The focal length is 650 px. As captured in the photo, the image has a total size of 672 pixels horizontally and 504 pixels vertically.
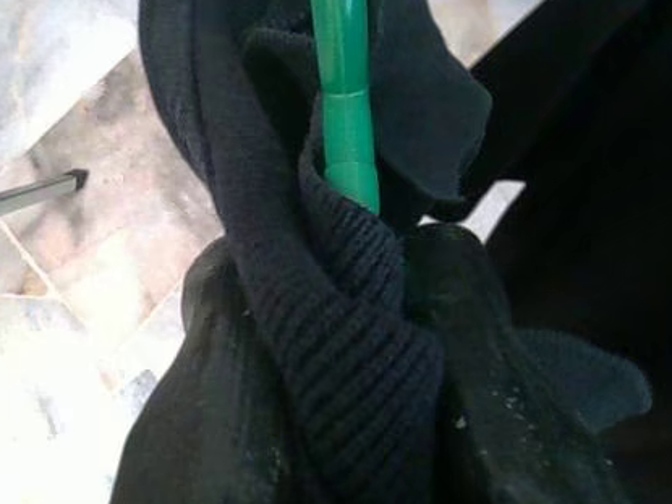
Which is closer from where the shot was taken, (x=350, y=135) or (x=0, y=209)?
(x=350, y=135)

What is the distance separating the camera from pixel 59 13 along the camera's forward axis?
97.3 centimetres

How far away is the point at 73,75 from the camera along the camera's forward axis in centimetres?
93.8

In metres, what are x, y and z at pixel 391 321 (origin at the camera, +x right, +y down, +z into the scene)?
(0.005, 0.006, 0.061)

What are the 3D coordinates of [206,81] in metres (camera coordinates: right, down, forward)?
(-0.019, -0.024, 0.092)

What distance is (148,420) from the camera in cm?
6.2

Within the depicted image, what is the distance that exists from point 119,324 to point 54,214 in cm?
18.8

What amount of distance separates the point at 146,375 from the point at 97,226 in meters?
0.217

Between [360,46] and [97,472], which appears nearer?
[360,46]

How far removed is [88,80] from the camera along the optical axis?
3.069 feet

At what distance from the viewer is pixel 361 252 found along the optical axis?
6.7 centimetres

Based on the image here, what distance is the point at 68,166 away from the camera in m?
0.888

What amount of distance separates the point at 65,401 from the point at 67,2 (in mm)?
617

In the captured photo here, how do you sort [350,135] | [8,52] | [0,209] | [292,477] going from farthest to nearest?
1. [8,52]
2. [0,209]
3. [350,135]
4. [292,477]

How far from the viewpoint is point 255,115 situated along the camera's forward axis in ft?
0.287

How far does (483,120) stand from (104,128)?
87.7 centimetres

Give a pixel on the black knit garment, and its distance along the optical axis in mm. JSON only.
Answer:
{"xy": [250, 94], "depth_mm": 91}

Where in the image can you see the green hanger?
(337, 31)

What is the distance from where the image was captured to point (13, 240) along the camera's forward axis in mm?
848
